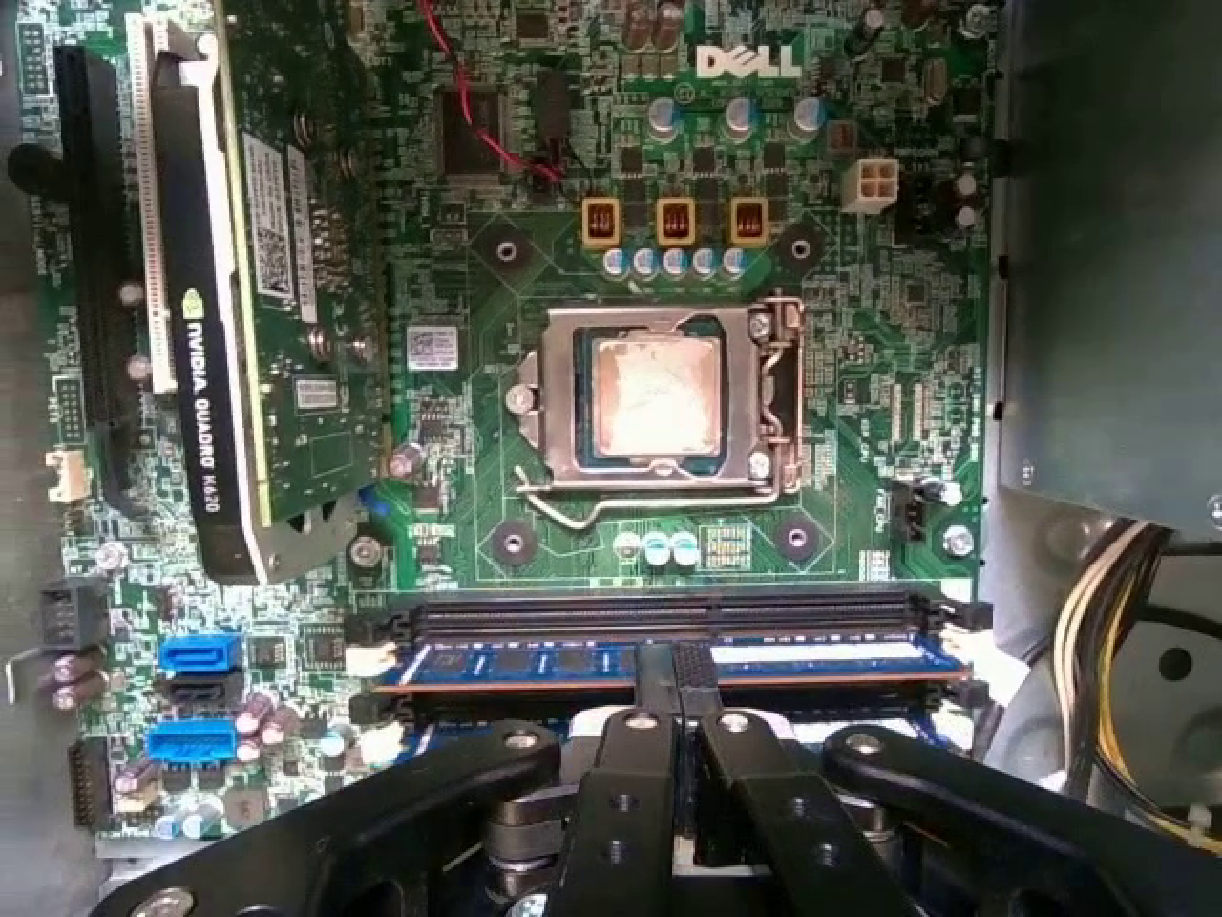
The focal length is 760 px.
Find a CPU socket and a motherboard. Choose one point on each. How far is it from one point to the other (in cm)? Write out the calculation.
CPU socket: at (652, 400), depth: about 19.2 cm
Motherboard: at (472, 300), depth: about 19.3 cm
Offset in the image plane: about 5.2 cm
Depth offset = 19.3 - 19.2 = 0.1 cm
Distance = sqrt(offset in the image plane^2 + depth offset^2) = sqrt(5.2^2 + 0.1^2) = 5.2 cm
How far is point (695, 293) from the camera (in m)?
0.193
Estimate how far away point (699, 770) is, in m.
0.121
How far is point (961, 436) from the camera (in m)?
0.199
